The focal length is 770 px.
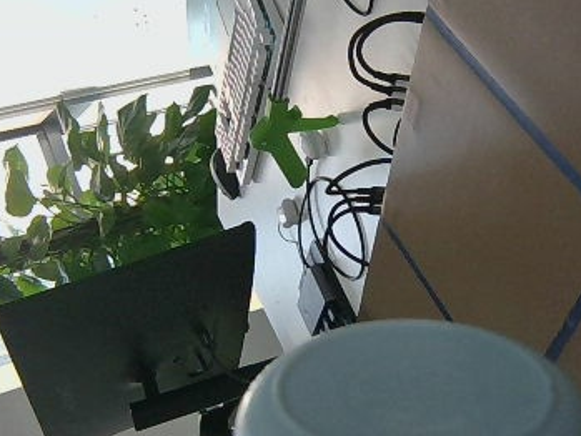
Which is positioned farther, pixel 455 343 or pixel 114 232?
pixel 114 232

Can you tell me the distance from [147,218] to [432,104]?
8.140ft

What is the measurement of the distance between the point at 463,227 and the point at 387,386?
516 mm

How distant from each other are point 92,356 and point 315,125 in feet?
1.373

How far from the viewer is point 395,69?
78.0 cm

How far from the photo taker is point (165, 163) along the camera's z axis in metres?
3.021

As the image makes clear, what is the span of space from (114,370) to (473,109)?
701 millimetres

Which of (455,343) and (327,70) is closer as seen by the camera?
(455,343)

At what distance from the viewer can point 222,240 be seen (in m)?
0.967

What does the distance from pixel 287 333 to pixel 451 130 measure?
0.933 metres

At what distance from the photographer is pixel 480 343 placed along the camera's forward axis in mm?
132

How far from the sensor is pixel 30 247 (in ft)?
9.731

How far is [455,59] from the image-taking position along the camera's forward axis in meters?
0.568

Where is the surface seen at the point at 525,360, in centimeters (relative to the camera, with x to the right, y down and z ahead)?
(3.9, 2.4, 12.5)

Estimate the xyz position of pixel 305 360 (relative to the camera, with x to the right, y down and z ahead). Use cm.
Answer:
(0.3, 2.4, 12.9)

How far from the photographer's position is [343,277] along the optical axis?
3.657ft

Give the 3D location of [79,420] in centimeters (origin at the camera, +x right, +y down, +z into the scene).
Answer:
(-30.6, 29.5, 115.2)

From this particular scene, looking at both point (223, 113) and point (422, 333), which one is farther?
point (223, 113)

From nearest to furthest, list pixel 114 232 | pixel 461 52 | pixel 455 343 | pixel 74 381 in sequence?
pixel 455 343 < pixel 461 52 < pixel 74 381 < pixel 114 232

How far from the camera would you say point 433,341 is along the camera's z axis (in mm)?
133

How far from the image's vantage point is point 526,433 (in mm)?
107

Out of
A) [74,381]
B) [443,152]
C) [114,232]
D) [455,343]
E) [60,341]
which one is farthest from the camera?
[114,232]

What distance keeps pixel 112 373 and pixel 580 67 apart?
0.819 m
